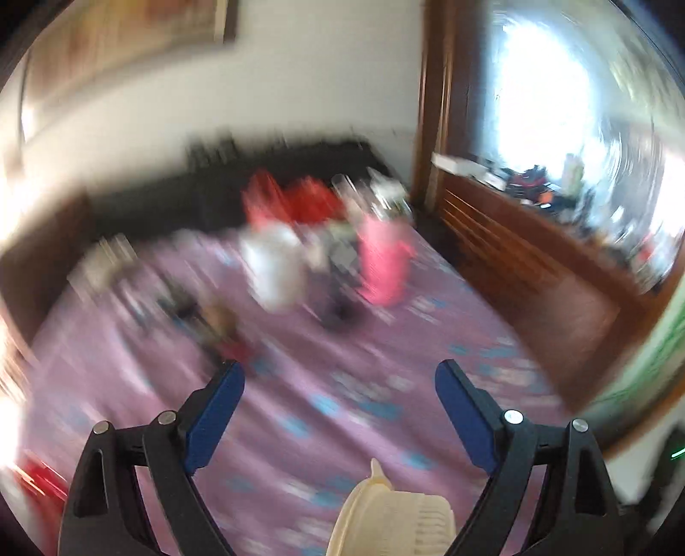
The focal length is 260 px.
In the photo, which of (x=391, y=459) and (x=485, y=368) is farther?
(x=485, y=368)

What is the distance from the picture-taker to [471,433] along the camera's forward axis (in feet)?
0.235

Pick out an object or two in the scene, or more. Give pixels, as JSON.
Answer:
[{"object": "cream bowl", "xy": [394, 517]}]

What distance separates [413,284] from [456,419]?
0.389m

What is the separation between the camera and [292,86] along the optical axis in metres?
1.194

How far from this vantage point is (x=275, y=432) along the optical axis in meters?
0.247

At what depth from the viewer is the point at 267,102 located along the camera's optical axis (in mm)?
1216

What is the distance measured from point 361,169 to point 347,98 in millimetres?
521

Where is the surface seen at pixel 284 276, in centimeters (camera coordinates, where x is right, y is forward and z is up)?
(-8.5, 39.3, 1.9)

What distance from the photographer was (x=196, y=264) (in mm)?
499

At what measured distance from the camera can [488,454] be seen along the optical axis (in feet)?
0.195

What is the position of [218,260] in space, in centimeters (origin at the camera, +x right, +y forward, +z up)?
(-25.4, 50.7, 6.0)

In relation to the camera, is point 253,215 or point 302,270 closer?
point 302,270

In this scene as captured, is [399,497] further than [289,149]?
No

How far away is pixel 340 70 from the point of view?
3.920 feet

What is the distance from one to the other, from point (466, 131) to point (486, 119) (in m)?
0.161

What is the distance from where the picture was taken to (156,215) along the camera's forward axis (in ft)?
3.738

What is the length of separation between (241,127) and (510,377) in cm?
166.1
